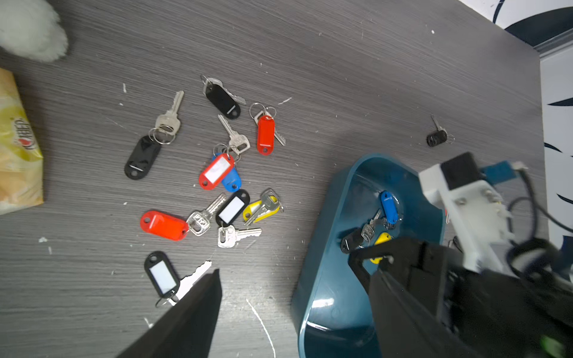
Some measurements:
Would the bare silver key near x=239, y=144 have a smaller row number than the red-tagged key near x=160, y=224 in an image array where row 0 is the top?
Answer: yes
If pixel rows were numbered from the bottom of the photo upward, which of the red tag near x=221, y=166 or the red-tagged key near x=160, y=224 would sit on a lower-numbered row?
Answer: the red-tagged key
